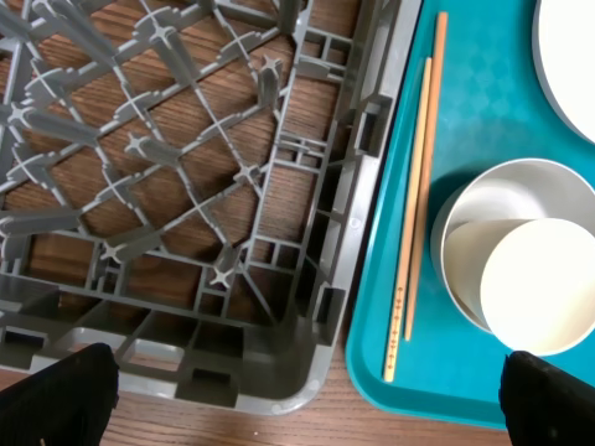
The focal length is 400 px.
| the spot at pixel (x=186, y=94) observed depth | 277 mm |
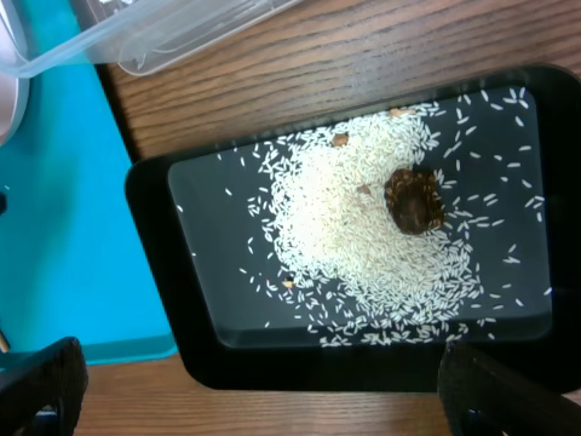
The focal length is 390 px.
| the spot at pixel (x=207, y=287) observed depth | 324 mm |
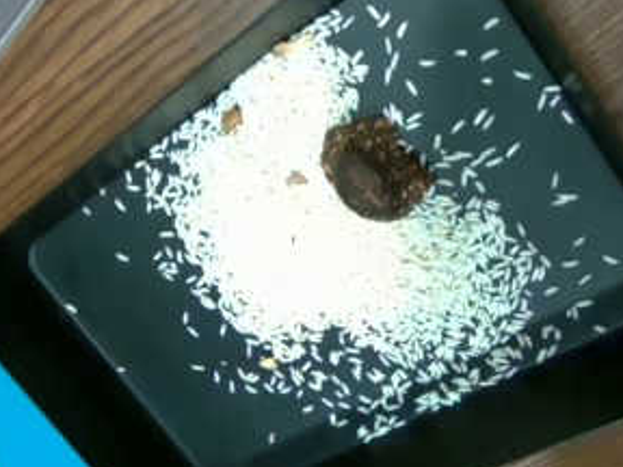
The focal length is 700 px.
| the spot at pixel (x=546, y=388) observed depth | 288 mm |
